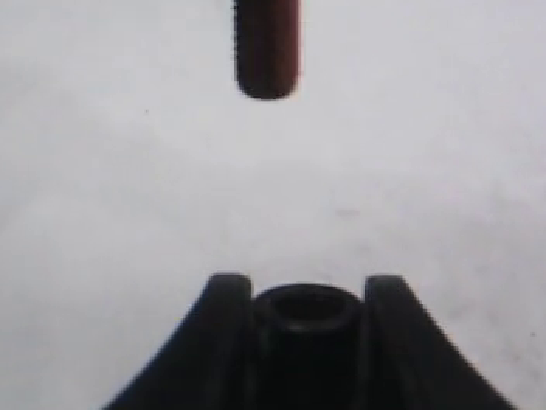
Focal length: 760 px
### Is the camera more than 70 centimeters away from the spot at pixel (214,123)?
No.

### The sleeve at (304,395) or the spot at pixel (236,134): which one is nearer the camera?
The sleeve at (304,395).

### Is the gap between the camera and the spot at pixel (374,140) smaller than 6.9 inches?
No.

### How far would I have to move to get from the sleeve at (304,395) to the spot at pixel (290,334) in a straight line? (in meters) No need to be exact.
Around 0.01 meters.

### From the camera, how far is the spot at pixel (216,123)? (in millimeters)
Around 422 millimeters.

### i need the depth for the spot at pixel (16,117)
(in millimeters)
Around 444 millimeters.

